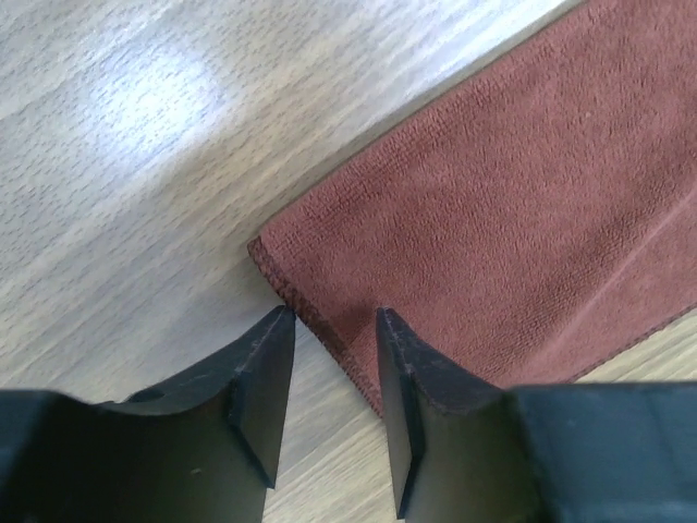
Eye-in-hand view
Query: How much more must the gripper move forward for its fingers to be level with the reddish-brown towel @ [521, 218]?
[a] 0.3 inches [b] 0.7 inches [c] 1.2 inches [d] 0.2 inches
Result: [c]
Query: Left or right: where is the reddish-brown towel @ [521, 218] relative to the jaws?
[a] right [b] left
Result: [a]
